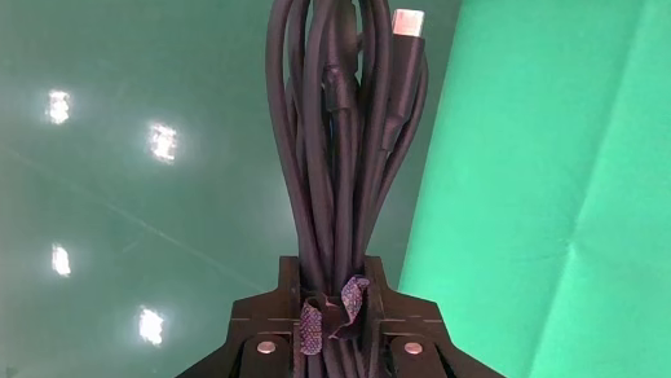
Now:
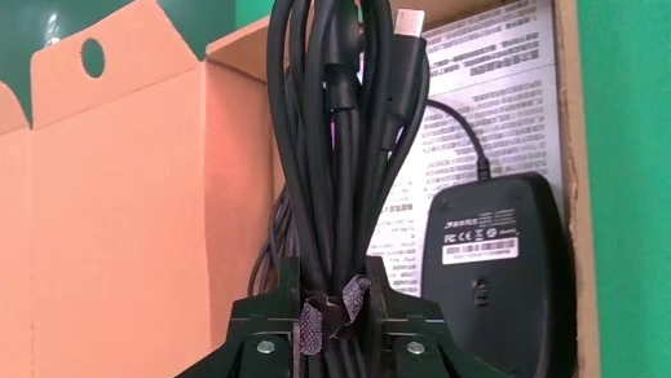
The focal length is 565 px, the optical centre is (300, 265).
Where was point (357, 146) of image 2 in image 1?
moved
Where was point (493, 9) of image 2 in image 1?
out of view
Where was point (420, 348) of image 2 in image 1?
on the gripper
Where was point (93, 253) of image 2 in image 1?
out of view
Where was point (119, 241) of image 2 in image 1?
out of view
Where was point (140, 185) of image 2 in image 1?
out of view
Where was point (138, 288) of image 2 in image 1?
out of view
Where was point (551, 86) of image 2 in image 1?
out of view
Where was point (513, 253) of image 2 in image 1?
out of view
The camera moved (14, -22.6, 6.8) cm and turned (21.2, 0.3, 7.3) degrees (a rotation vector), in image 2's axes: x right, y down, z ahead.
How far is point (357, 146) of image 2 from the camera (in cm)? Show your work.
Match in image 1: it moved, so can't triangulate
Estimated depth ≈ 14.9 cm
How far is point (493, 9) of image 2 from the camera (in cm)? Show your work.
Match in image 1: out of view, so can't triangulate
Estimated depth ≈ 23.9 cm
